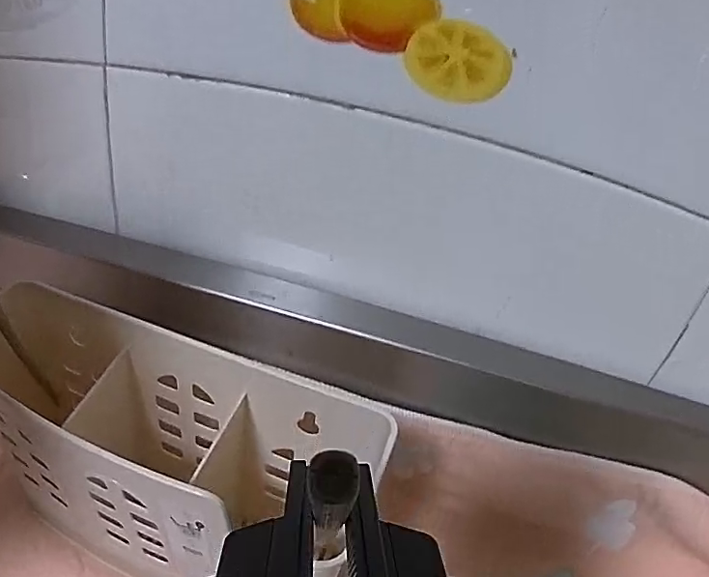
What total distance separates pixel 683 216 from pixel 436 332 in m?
0.144

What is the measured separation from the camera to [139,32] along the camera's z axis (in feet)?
0.860

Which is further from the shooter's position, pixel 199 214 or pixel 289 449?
pixel 199 214

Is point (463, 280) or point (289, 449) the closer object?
point (289, 449)

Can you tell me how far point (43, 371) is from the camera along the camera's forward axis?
0.282 meters

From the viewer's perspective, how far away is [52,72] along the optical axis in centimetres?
28.6

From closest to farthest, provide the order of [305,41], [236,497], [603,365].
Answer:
[305,41]
[236,497]
[603,365]

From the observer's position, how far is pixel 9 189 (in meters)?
0.345

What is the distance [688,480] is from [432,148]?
25.0 centimetres

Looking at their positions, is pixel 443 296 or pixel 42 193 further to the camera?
pixel 42 193

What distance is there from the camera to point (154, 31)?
10.25 inches

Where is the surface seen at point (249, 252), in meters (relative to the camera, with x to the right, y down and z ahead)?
(-0.058, -0.020, 0.329)

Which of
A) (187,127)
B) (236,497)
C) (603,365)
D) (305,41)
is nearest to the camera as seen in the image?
(305,41)

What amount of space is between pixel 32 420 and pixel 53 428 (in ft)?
0.052

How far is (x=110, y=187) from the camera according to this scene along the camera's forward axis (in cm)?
32.5

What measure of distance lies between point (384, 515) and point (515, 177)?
0.215 m

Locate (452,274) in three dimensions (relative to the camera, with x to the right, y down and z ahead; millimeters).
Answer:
(50, -8, 305)

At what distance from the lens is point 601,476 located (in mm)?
318

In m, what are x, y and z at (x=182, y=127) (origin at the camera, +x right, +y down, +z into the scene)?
(-0.088, -0.084, 0.290)

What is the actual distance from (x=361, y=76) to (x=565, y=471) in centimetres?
24.2

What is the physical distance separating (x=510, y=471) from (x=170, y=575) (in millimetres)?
198

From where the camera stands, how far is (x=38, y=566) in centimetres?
28.0

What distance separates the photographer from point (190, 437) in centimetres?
28.7
